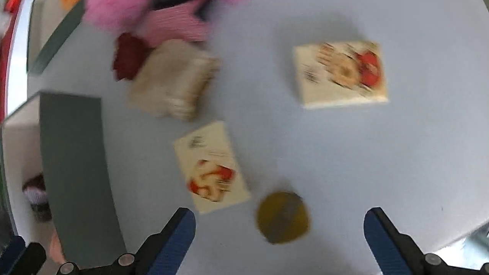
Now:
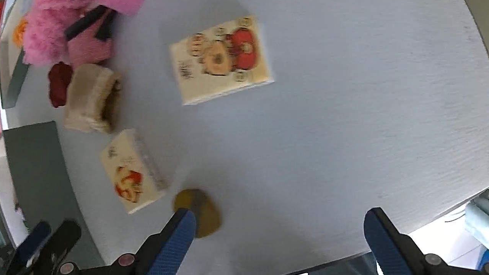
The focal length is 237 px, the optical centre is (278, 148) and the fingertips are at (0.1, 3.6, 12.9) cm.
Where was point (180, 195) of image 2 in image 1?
[270, 198]
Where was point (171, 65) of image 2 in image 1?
[290, 65]
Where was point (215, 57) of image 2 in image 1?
[344, 70]
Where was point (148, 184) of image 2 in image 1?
[239, 183]
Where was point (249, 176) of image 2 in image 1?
[346, 185]
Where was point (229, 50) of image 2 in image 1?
[358, 68]
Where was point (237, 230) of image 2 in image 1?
[319, 239]
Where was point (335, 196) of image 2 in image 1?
[410, 209]
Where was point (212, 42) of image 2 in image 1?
[343, 57]
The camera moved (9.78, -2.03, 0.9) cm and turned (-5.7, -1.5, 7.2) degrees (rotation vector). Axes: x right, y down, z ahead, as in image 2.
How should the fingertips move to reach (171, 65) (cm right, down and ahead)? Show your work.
Same point in image 1: (290, 65)
Lens distortion: too large to triangulate
Depth by eye ≈ 19.3 cm
Right of the camera ≈ -9.9 cm
Down from the camera ≈ -7.7 cm
From the fingertips = (right, down, depth) − fingertips = (-9.9, -7.7, 19.3) − (0.1, 3.6, 12.9) = (-10.0, -11.3, 6.4) cm
Is that point where the fingertips would close? no
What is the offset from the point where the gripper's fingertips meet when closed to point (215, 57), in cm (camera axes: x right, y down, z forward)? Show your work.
Same point in image 1: (344, 70)
Lens distortion: too large to triangulate
Depth by eye ≈ 16.7 cm
Right of the camera ≈ -4.8 cm
Down from the camera ≈ -6.9 cm
From the fingertips = (right, down, depth) − fingertips = (-4.8, -6.9, 16.7) − (0.1, 3.6, 12.9) = (-4.9, -10.5, 3.8) cm
Is that point where the fingertips would close? no
